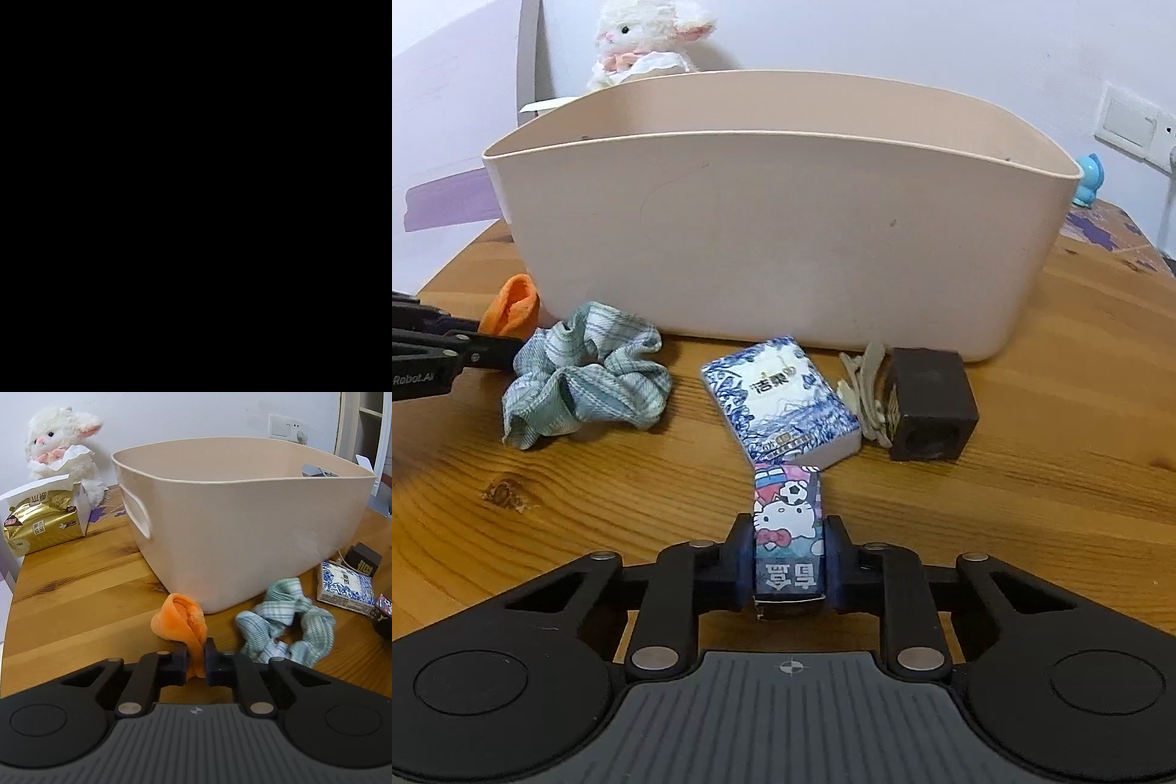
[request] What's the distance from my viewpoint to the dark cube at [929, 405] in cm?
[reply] about 17 cm
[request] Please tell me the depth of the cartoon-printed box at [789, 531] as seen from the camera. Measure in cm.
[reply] about 12 cm
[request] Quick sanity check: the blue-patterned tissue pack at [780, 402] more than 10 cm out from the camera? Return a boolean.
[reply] true
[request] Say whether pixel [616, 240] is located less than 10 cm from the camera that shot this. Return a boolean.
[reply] false
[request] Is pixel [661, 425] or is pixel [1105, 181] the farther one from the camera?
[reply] pixel [1105, 181]
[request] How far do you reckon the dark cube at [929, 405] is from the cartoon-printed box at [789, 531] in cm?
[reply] about 8 cm
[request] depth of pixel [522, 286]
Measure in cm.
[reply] about 24 cm
